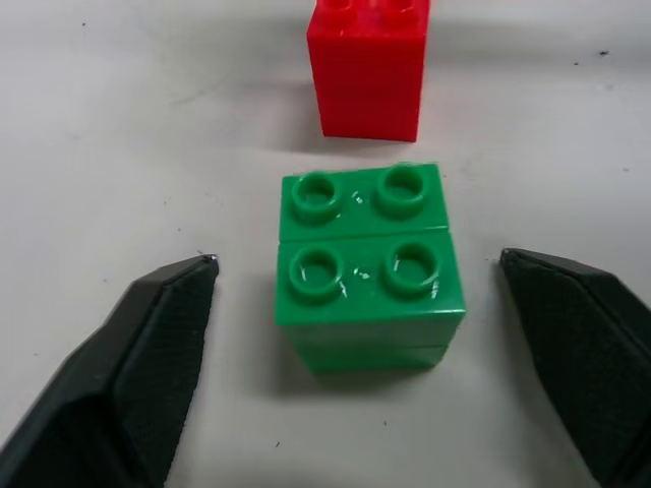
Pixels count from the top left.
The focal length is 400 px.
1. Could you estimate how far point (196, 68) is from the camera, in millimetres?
Approximately 159 millimetres
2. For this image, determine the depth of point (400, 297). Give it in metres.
Approximately 0.072 metres
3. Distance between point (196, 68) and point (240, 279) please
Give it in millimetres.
Approximately 98 millimetres
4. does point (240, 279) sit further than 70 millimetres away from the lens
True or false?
True
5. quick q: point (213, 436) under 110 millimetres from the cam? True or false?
True
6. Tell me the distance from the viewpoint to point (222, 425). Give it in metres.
Approximately 0.091 metres
